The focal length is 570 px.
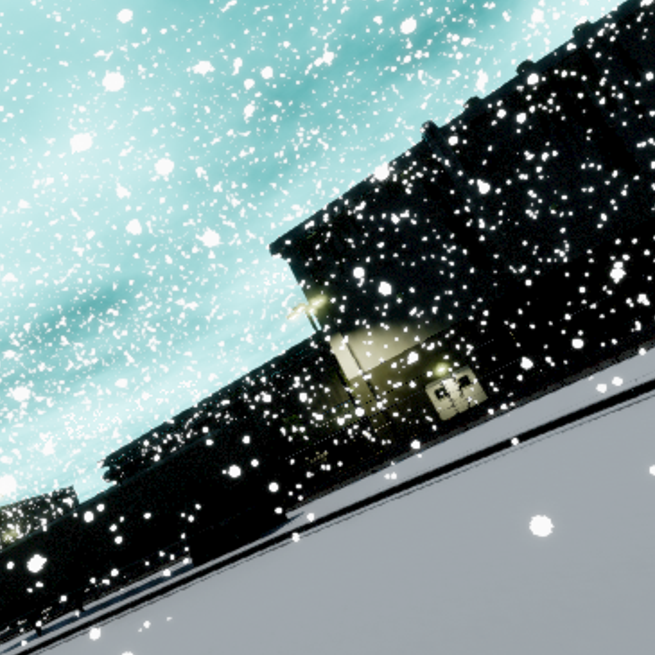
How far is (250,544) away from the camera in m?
17.6

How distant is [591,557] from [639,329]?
2565cm

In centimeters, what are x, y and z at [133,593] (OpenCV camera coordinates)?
(-725, 984, 2069)

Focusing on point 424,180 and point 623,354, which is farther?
point 424,180

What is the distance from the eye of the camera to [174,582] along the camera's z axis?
57.1ft

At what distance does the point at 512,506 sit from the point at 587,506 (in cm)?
166

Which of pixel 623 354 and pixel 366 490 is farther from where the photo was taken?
pixel 623 354

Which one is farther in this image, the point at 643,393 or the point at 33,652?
the point at 33,652

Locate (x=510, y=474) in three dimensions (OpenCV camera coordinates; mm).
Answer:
(3102, 2554, 10412)

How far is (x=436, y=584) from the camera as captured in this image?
619cm

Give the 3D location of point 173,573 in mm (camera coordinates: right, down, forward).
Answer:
(-5841, 9178, 20997)

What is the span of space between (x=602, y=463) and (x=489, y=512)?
1.60 meters

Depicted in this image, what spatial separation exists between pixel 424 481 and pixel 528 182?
84.3ft

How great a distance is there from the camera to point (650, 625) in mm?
3583

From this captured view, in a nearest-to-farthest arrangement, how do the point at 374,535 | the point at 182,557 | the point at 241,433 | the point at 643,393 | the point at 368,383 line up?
the point at 374,535
the point at 643,393
the point at 241,433
the point at 182,557
the point at 368,383

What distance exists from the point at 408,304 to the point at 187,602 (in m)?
26.0

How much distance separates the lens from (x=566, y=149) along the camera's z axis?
34332 millimetres

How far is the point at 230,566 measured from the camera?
1637cm

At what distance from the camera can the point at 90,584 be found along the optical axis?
20.3 metres

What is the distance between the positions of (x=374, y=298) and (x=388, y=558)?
98.4ft

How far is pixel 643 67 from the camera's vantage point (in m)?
33.2

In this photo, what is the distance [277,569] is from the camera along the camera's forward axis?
40.1ft

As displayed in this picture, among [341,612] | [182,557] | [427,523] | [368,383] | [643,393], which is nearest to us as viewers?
[341,612]
